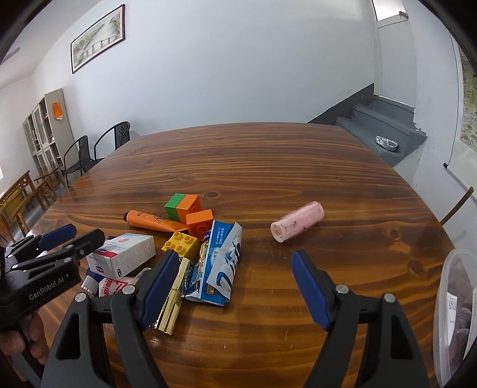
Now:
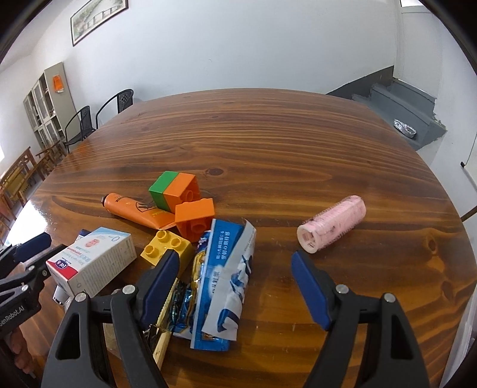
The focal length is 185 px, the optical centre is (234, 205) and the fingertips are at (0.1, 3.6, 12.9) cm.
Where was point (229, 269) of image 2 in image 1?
[224, 249]
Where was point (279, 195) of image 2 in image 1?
[259, 208]
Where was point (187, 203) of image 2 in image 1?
[194, 213]
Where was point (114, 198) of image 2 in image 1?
[135, 213]
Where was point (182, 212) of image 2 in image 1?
[191, 218]
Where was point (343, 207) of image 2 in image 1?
[303, 209]
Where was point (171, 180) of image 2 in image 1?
[181, 199]
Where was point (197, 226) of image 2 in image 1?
[201, 229]
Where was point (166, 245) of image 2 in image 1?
[180, 241]
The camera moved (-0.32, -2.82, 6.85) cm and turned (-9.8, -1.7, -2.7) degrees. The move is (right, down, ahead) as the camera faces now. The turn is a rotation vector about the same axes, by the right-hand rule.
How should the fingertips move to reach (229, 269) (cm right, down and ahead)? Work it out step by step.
Same point in image 1: (224, 249)
Lens distortion: small
With the camera's turn undone = (224, 249) rotated by (9.8, 1.7, 2.7) degrees = (228, 216)
Disparity in y = 216 - 269 = -53 px
Pixels from centre = 216 - 205 = 11 px
Depth = (focal length × move down - pixels from centre × move ahead) / disparity = (185 × (-2.82) - 11 × 6.85) / (-53) = (-521.7 - 75.35) / (-53) = -597.05 / (-53) = 11.3 cm
Right of the camera ≈ -0.4 cm
Down from the camera ≈ 4.1 cm
From the fingertips = (right, down, depth) - fingertips = (-0.4, 4.1, 11.3) - (0.1, 3.6, 12.9) = (-0.5, 0.5, -1.6) cm
Between the fingers? yes
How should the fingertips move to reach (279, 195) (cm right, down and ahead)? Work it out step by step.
Same point in image 1: (259, 208)
Lens distortion: too large to triangulate
Estimated depth ≈ 18.9 cm
Right of the camera = (x - centre x) × depth / focal length = (279 - 234) × 18.9 / 185 = 4.6 cm
Down from the camera = (y - centre y) × depth / focal length = (195 - 205) × 18.9 / 185 = -1.0 cm
From the fingertips = (right, down, depth) - fingertips = (4.6, -1.0, 18.9) - (0.1, 3.6, 12.9) = (4.5, -4.6, 6.0) cm
Between the fingers? no
